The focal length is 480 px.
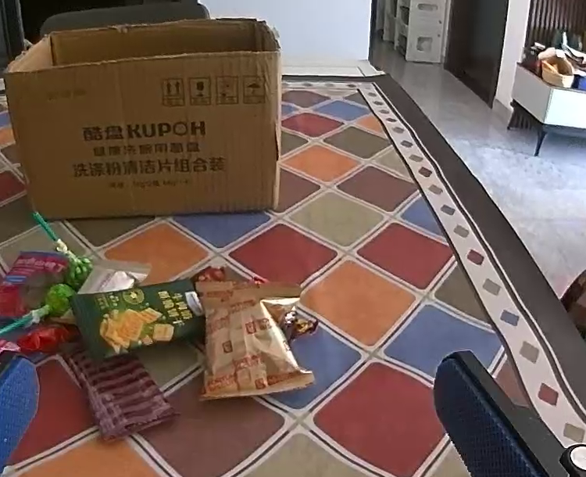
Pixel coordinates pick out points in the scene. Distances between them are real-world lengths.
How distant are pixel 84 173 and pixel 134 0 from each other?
1.600m

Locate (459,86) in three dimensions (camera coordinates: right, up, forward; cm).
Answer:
(122.1, 106.5, 320.4)

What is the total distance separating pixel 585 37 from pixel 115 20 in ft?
8.326

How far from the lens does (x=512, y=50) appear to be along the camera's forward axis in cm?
248.1

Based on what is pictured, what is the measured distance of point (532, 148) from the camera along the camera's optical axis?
2394mm

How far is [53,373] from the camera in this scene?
0.278 m

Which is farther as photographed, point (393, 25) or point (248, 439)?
point (393, 25)

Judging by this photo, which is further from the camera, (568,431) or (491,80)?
(491,80)

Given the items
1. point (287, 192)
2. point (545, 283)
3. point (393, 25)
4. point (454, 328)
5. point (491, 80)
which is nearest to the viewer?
point (454, 328)

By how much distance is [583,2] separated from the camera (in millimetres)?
2149

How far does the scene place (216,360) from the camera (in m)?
0.275

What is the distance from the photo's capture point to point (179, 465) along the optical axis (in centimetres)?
23.1

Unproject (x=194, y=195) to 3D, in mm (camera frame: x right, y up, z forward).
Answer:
(-86, 38, 419)

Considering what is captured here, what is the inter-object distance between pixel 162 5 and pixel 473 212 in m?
0.750

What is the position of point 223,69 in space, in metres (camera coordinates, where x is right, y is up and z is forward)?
(-0.052, 0.129, 0.351)

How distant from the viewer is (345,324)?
1.095 feet

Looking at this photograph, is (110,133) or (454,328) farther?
(110,133)

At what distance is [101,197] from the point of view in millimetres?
405

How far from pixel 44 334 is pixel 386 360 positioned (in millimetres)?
227

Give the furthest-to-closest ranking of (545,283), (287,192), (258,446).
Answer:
(287,192) → (545,283) → (258,446)

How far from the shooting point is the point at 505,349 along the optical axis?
1.017ft

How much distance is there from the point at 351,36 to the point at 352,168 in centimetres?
124.8

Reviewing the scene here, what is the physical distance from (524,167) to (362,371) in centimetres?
225.6
